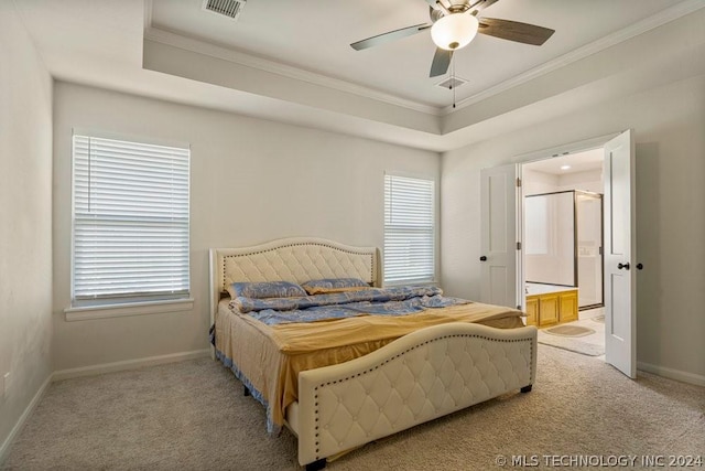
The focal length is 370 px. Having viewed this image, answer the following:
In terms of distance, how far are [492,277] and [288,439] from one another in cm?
347

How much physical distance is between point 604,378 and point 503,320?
116cm

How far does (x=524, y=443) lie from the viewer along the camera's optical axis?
6.98 feet

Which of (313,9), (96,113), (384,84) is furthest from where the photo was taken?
(384,84)

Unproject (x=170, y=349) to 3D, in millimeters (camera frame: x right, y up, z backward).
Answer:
(-1769, -1101, -3602)

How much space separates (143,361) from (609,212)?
463cm

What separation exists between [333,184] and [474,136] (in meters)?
1.93

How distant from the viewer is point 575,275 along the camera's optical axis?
6230 mm

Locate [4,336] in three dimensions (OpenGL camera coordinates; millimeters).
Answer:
(-1923, -561, -2053)

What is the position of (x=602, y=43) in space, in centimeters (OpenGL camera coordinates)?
(209, 160, -311)

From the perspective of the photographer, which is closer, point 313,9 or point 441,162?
point 313,9

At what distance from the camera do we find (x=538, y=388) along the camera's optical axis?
291 cm

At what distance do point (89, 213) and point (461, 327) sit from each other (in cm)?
326

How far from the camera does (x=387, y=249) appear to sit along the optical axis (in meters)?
5.12

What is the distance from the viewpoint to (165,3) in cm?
268

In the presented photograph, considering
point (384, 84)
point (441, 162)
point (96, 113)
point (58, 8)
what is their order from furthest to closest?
point (441, 162), point (384, 84), point (96, 113), point (58, 8)

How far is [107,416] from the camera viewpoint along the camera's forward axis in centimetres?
249

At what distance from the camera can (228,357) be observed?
310 centimetres

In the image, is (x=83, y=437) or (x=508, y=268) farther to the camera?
(x=508, y=268)

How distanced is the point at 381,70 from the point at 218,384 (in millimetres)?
3240

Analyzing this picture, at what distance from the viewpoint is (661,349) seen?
3.27 m

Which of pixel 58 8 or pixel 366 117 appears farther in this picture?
pixel 366 117

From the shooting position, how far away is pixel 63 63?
2.87 meters
